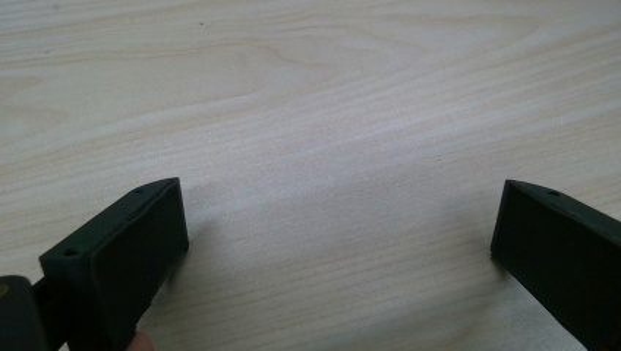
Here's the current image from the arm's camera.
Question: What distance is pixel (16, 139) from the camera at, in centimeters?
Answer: Roughly 14.8 centimeters.

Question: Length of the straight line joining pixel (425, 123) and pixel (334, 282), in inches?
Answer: ~3.4 inches

